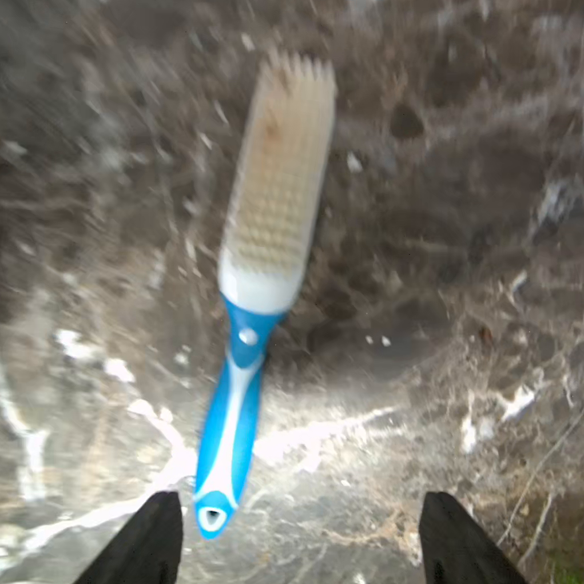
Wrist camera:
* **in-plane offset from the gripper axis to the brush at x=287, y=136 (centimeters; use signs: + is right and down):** -0.5, -6.6
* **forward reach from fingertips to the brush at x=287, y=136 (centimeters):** 12.0
